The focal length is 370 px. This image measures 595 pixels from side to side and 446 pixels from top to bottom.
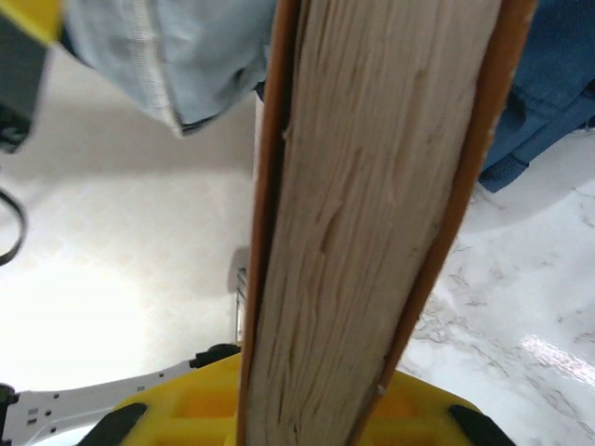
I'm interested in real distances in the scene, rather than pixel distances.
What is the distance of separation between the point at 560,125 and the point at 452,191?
182mm

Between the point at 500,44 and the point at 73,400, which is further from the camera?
the point at 73,400

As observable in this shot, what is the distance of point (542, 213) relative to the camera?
0.700 ft

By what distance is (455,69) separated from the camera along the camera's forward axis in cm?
4.2

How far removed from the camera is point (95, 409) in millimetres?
397

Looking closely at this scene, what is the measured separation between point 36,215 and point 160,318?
0.29 m

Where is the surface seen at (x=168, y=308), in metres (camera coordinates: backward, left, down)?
(-0.749, 0.264, 0.170)

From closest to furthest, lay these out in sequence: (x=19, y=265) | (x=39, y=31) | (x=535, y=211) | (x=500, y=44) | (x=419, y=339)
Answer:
1. (x=500, y=44)
2. (x=39, y=31)
3. (x=535, y=211)
4. (x=419, y=339)
5. (x=19, y=265)

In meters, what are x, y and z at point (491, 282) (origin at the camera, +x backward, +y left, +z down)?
(-0.245, -0.131, 0.038)

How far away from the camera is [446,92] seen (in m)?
0.04

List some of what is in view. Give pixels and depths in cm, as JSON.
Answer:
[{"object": "thick brown hardcover book", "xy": [372, 205], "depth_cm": 4.6}]

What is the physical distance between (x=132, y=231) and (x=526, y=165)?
64.9 centimetres

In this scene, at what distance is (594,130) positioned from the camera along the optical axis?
18.8cm

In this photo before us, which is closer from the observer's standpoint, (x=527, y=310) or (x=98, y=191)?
(x=527, y=310)

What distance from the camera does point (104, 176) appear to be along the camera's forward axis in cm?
63.9

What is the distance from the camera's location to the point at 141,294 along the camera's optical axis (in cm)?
71.6

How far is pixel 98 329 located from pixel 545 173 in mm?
746

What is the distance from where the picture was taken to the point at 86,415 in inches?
15.39
